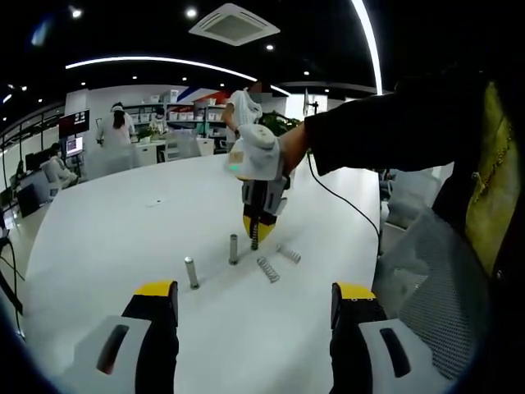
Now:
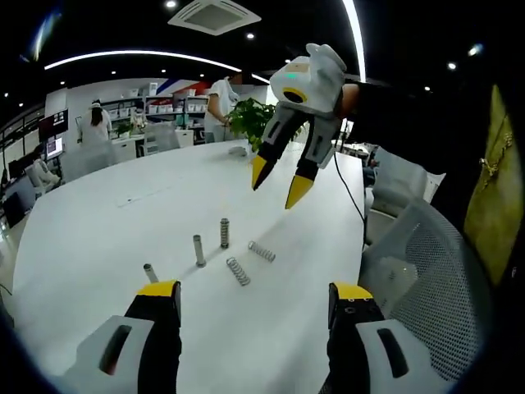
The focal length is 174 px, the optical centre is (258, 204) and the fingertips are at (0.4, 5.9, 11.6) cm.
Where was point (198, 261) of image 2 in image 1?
[231, 259]
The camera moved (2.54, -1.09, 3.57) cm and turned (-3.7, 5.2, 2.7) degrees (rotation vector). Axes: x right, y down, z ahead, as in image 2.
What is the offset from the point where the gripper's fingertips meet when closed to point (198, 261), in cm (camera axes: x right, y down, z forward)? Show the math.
Match in image 1: (231, 259)
Lens distortion: too large to triangulate
Depth by eye ≈ 25.3 cm
Right of the camera ≈ -9.6 cm
Down from the camera ≈ 9.0 cm
From the fingertips = (right, down, depth) − fingertips = (-9.6, 9.0, 25.3) − (0.4, 5.9, 11.6) = (-10.0, 3.1, 13.7) cm
Between the fingers? no
